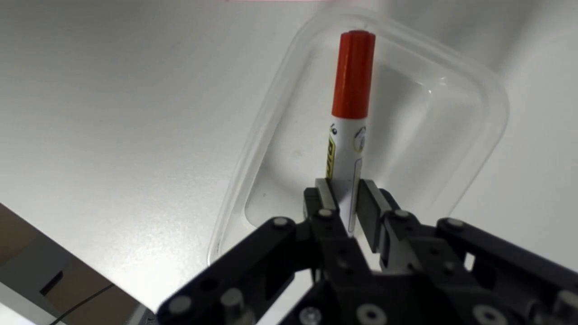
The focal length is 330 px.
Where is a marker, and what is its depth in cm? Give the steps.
Pixel: (348, 129)
Edge pixels: (330, 130), (365, 134)
Apparent size = √((365 - 330)² + (134 - 130)²) = 35 px
Actual size ≈ 1.7 cm
Distance = focal length · actual size / apparent size = 330 · 1.7 / 35 = 16.0 cm
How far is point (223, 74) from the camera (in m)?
0.201
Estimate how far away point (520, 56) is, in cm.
19.4
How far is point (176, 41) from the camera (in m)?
0.195
